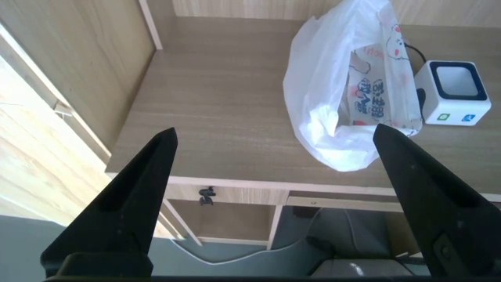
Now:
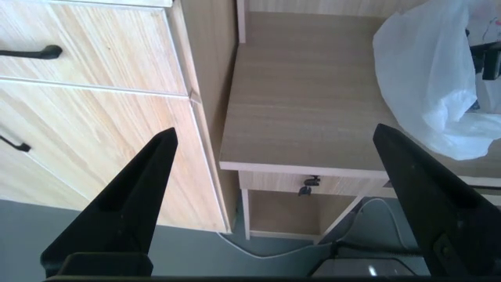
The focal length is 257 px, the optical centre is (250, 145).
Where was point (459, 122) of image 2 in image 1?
[335, 136]
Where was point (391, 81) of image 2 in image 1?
[290, 89]
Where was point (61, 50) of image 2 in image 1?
out of view
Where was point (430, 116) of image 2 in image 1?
[304, 129]
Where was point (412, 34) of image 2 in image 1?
[313, 41]
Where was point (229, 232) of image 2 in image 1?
[181, 238]
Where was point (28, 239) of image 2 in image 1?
out of view
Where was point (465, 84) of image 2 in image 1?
[330, 98]
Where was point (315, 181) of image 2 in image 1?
[209, 191]
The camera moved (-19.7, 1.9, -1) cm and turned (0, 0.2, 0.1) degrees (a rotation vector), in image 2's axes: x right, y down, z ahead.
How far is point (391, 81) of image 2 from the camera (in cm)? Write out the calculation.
In image 1: (290, 89)
Lens distortion: small
With the camera's turn undone = (290, 89) rotated by (0, -0.2, -0.1) degrees = (289, 89)
Parallax in x = 289 − 391 = -102 px
Pixels from centre = 289 − 250 = 39 px
Depth = (focal length × move right − pixels from centre × move ahead) ÷ parallax = (257 × (-19.7) − 39 × (-1)) ÷ (-102) = (-5062.9 − (-39)) ÷ (-102) = -5023.9 ÷ (-102) = 49.3 cm
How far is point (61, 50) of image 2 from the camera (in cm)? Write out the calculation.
In image 1: out of view, so can't triangulate
Depth by eye ≈ 33.0 cm
